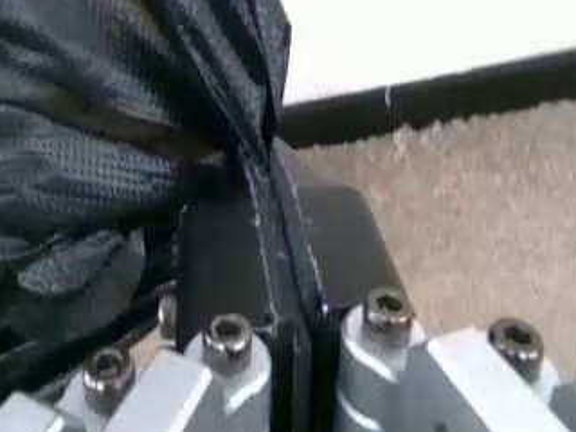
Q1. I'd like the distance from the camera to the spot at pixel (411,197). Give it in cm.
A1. 66.7

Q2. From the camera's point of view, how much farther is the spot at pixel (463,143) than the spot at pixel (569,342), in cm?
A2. 11.6

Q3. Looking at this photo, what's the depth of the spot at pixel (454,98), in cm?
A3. 67.7

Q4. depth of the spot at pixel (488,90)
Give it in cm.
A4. 67.3

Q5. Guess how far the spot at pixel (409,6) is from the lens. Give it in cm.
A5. 60.1

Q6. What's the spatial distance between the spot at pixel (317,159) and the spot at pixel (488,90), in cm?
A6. 19.2

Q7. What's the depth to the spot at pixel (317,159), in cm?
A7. 70.2

